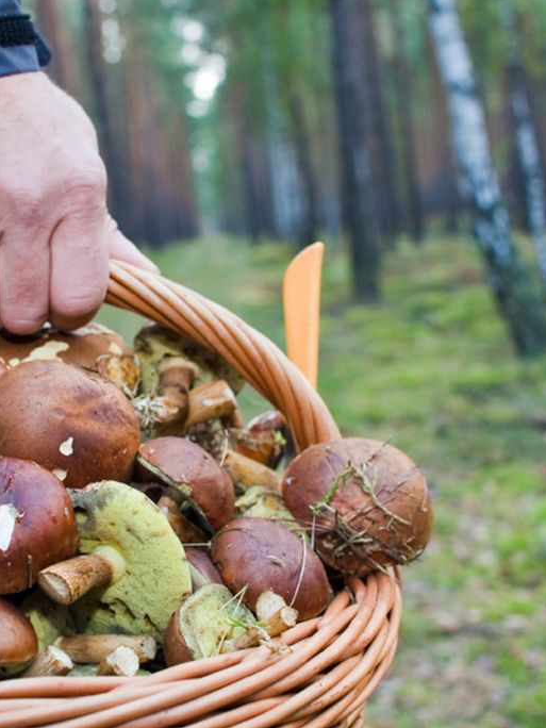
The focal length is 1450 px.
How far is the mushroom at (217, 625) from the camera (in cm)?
50.2
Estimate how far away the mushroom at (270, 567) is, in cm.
52.7
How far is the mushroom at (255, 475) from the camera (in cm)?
63.0
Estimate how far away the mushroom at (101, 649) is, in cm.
51.8
